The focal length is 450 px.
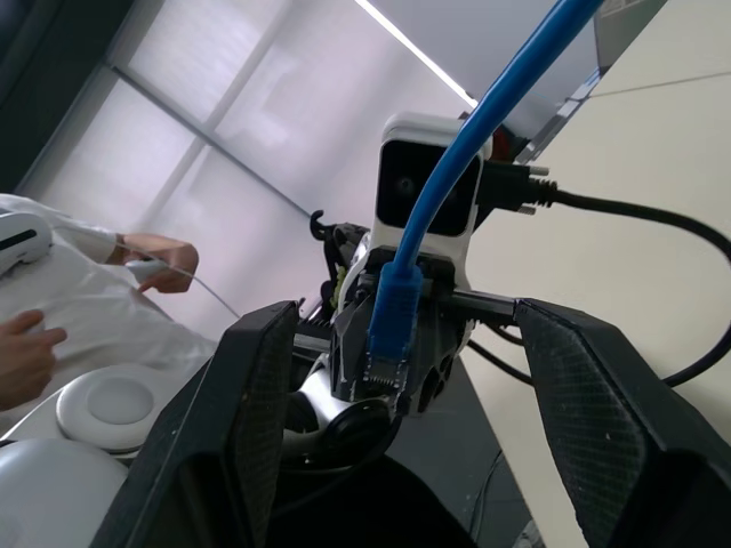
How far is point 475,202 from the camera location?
19.6 centimetres

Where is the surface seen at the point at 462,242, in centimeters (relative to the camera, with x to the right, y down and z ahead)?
(4.5, -1.4, 19.9)

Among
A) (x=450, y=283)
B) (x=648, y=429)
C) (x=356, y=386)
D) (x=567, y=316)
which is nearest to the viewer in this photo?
(x=648, y=429)

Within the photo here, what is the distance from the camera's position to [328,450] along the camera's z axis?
29.7 centimetres

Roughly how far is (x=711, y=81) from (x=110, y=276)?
0.99 m

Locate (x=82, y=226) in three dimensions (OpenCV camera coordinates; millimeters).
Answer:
(-585, -100, 940)

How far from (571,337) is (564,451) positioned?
2.1 cm

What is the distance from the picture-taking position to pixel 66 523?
180 mm

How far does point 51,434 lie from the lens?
229 millimetres

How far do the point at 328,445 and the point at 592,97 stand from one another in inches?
24.22

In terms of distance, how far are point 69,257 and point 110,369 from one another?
2.482 feet

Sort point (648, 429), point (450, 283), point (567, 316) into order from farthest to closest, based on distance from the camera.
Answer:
point (450, 283) → point (567, 316) → point (648, 429)

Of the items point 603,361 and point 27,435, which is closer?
point 603,361

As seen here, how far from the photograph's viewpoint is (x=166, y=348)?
2.896ft

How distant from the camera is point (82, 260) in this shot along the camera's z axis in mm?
901

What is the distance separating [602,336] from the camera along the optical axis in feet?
0.25

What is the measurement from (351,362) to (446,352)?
2.08 inches

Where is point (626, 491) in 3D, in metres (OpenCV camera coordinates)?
(0.037, 0.030, 0.062)

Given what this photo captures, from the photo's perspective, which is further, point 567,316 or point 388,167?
point 388,167

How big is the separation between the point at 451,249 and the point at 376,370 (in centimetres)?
9.7

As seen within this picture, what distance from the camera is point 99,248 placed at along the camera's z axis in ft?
3.09

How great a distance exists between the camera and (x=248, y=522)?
66mm

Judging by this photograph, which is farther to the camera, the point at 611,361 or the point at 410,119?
the point at 410,119
